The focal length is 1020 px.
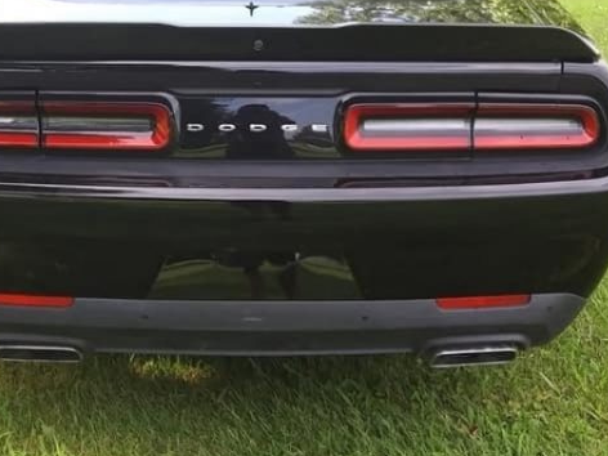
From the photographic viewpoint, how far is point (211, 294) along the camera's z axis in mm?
2269

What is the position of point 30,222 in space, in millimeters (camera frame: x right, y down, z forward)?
(-595, -13, 2198)

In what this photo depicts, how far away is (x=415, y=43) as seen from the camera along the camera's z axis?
223 centimetres

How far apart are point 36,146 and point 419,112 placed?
833mm

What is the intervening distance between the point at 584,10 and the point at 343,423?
8.64 meters

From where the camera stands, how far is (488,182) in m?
2.25

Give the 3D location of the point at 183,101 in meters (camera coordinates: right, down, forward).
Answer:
(-0.26, -0.27, 2.17)

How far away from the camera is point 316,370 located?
3088mm

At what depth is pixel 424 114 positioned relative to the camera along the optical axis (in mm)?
2221

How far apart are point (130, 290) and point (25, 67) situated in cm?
54

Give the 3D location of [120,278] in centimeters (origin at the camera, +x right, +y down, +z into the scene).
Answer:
(-41, 11, 226)

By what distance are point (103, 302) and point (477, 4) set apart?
4.11 feet

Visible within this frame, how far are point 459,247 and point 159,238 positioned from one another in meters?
0.66

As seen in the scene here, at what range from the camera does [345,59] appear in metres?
2.20

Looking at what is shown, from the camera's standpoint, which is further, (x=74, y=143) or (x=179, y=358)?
(x=179, y=358)

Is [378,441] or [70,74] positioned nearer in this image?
[70,74]

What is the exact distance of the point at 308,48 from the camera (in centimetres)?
220

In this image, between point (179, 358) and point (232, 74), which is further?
point (179, 358)

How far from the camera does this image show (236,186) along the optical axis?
2.18 meters

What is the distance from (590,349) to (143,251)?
1.65 meters

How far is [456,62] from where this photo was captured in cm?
221
